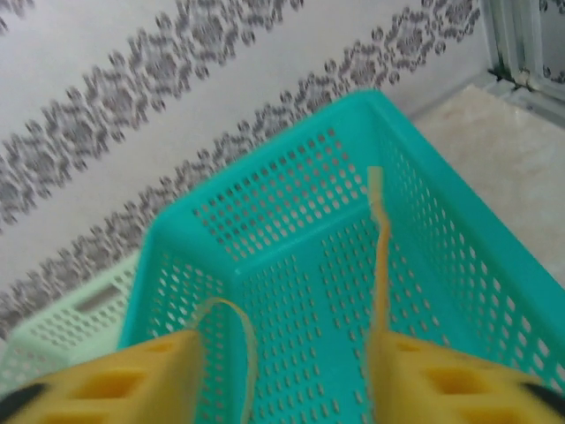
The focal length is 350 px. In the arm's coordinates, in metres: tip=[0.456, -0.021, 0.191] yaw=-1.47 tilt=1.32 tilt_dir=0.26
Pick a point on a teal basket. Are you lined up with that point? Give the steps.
Teal basket: at (275, 236)
Going straight down, the gripper lands: below the picture
Error right in the picture ≈ -0.103 m
Error up in the picture ≈ 0.218 m
Picture right, in the arm's axes = (cos(yaw), sin(yaw)) = (cos(-1.47), sin(-1.47)) = (0.101, -0.995)
Picture up, in the arm's axes = (-sin(yaw), cos(yaw)) = (0.995, 0.101)
Move = error right · picture right + error up · picture up = -0.103 · (0.101, -0.995) + 0.218 · (0.995, 0.101) = (0.207, 0.125) m
Target = tip + move = (0.456, -0.021) + (0.207, 0.125) = (0.663, 0.104) m
Distance to move = √(0.207² + 0.125²) = 0.242 m
Lined up (within 0.02 m)? 0.242 ≥ 0.02, so no
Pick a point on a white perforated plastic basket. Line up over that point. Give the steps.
White perforated plastic basket: at (77, 330)
Going straight down, the gripper lands: below the picture
Error right in the picture ≈ -0.389 m
Error up in the picture ≈ 0.180 m
Picture right, in the arm's axes = (cos(yaw), sin(yaw)) = (cos(-1.47), sin(-1.47)) = (0.101, -0.995)
Picture up, in the arm's axes = (-sin(yaw), cos(yaw)) = (0.995, 0.101)
Move = error right · picture right + error up · picture up = -0.389 · (0.101, -0.995) + 0.180 · (0.995, 0.101) = (0.140, 0.405) m
Target = tip + move = (0.456, -0.021) + (0.140, 0.405) = (0.596, 0.384) m
Distance to move = √(0.140² + 0.405²) = 0.429 m
Already lined up (within 0.02 m)? 0.429 ≥ 0.02, so no
